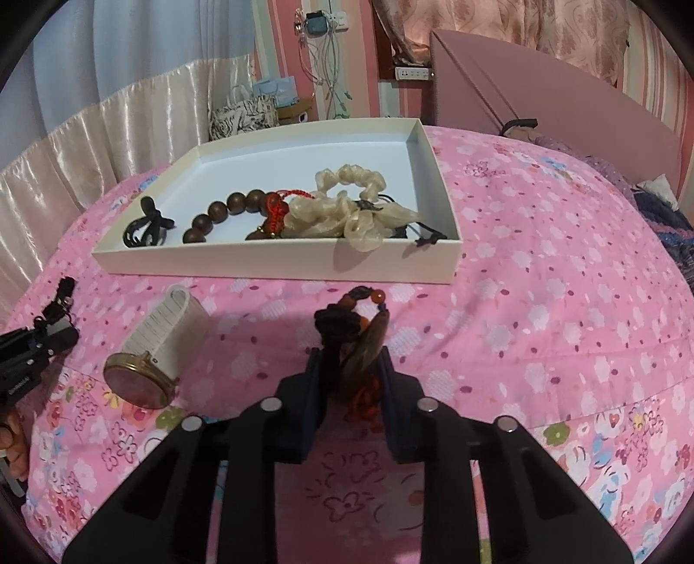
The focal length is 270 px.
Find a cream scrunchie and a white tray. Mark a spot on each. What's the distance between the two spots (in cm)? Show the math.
Cream scrunchie: pixel (319, 216), depth ≈ 13.8 cm
White tray: pixel (285, 157), depth ≈ 30.1 cm
Offset in the image plane ≈ 13.7 cm
Depth offset = 30.1 − 13.8 = 16.3 cm
Distance = √(offset in the image plane² + depth offset²) = √(13.7² + 16.3²) = 21.3 cm
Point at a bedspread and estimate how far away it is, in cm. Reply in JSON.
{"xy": [560, 326], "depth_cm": 11.9}
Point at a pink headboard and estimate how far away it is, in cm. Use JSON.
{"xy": [488, 83], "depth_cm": 73.9}
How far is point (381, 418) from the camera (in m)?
0.106
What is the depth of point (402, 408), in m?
0.078
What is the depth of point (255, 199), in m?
0.214
